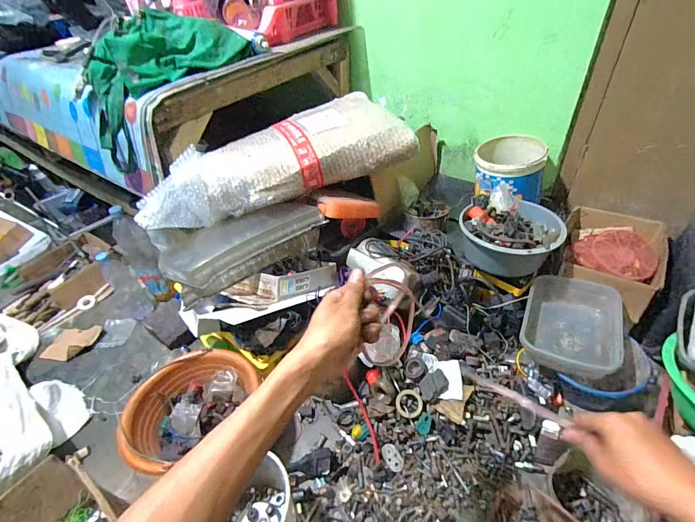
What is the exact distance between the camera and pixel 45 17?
1452 mm

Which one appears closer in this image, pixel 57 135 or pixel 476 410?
pixel 476 410

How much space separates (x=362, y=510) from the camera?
0.684 m

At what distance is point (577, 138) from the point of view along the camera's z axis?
0.971 meters

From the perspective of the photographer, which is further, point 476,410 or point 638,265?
point 638,265

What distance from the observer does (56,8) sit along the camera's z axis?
1426mm

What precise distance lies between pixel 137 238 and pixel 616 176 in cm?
135.8

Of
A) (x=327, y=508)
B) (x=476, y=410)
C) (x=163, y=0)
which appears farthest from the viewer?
(x=163, y=0)

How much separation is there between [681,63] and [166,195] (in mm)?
1164

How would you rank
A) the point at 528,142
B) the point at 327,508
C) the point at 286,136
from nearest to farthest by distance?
the point at 327,508, the point at 286,136, the point at 528,142

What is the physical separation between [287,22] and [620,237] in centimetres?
105.7

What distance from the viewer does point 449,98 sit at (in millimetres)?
1105

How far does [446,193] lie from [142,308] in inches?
42.45

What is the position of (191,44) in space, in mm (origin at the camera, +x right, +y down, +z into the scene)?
(-376, -523, 866)

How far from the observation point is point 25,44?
1341 mm

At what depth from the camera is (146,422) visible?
742 millimetres

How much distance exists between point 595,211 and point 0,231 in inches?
76.92

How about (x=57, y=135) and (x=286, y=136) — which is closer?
(x=286, y=136)

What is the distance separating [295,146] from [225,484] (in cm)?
73.2

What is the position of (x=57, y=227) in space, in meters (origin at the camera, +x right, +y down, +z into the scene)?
(-1.119, -0.130, 1.385)

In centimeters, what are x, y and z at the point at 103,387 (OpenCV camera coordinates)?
(-65.3, 33.7, 95.9)

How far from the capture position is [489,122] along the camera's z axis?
3.517ft

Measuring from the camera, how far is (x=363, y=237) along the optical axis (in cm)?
99.5
